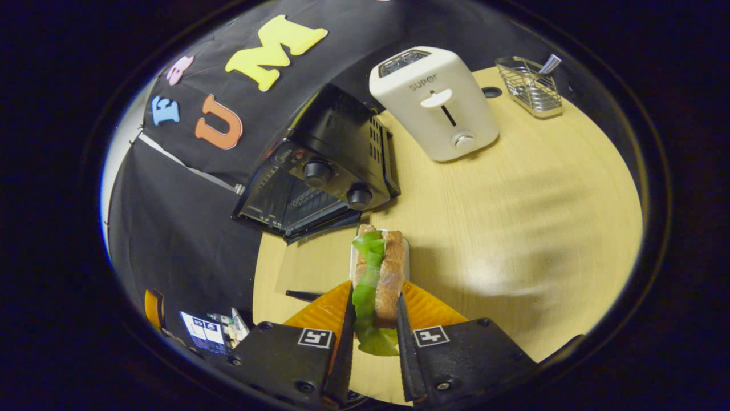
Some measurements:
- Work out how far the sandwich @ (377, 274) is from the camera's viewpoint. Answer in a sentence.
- In camera coordinates, the sandwich @ (377, 274) has a depth of 112 millimeters.
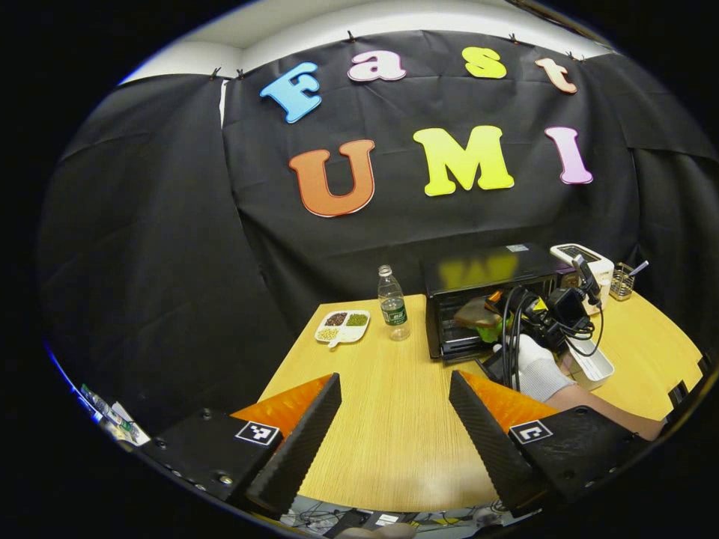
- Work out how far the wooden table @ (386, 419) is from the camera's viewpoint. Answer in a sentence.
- In camera coordinates, the wooden table @ (386, 419) has a depth of 359 millimeters.
